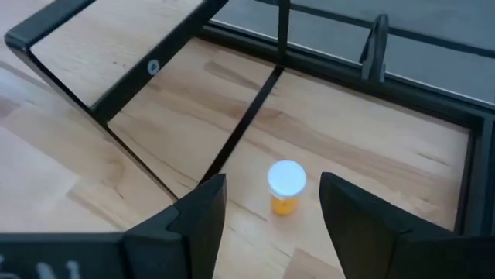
Let me know the depth of the small orange bottle at x=286, y=186. Use centimeters. Round it. 17 cm
Please say whether the small orange bottle at x=286, y=186 lies to the right of the robot's hand. yep
Vertical misalignment, gripper frame, to the small orange bottle at x=286, y=186: how much and which way, in centimeters? Round it. down: 3 cm
